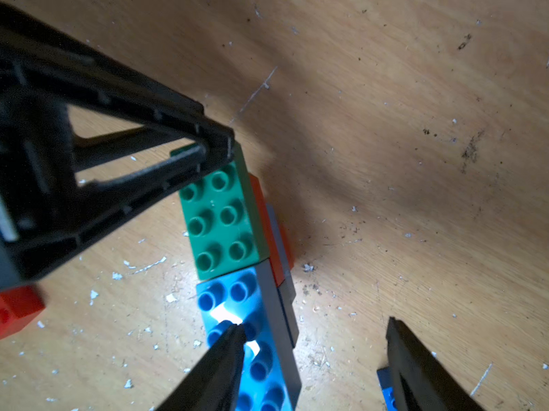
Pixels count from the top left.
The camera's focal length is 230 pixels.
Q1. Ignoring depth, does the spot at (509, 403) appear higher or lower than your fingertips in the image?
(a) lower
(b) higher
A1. (a)

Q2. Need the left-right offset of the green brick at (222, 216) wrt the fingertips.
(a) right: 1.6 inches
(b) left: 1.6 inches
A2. (b)

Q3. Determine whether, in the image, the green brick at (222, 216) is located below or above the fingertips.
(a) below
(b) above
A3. (b)

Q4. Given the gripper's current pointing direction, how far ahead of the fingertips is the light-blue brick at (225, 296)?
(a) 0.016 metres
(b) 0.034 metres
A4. (a)

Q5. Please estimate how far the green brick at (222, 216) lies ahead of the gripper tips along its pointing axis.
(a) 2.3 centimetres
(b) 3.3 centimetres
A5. (b)

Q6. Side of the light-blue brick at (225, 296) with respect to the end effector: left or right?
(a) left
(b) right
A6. (a)

